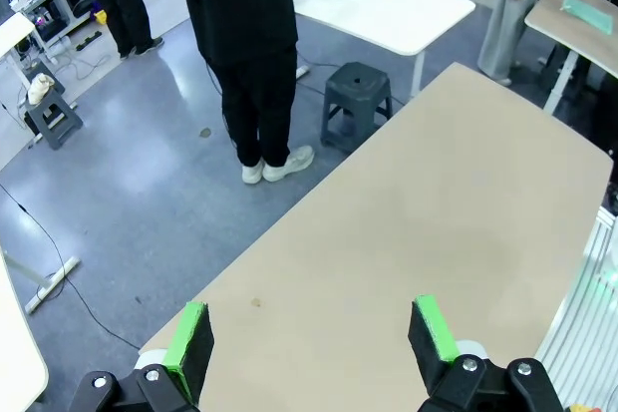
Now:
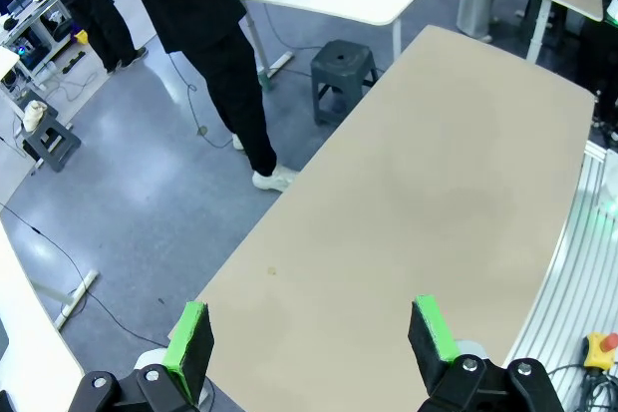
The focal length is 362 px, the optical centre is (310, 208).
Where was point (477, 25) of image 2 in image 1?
[498, 67]
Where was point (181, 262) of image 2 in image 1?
[164, 264]
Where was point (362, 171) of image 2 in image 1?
[366, 208]
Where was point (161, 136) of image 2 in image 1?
[164, 131]
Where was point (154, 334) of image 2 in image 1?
[127, 333]
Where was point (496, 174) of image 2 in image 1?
[505, 231]
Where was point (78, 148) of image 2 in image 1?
[79, 129]
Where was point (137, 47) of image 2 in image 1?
[153, 36]
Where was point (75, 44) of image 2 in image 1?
[93, 23]
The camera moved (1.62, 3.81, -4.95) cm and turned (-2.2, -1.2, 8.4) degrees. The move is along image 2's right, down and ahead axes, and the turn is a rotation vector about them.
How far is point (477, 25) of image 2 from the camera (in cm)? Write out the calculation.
Same point in image 1: (498, 67)
Lens distortion: too large to triangulate
Depth by eye: about 216.7 cm
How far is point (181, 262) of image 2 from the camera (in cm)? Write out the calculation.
Same point in image 1: (164, 264)
Lens distortion: too large to triangulate
Depth by eye: about 183.9 cm
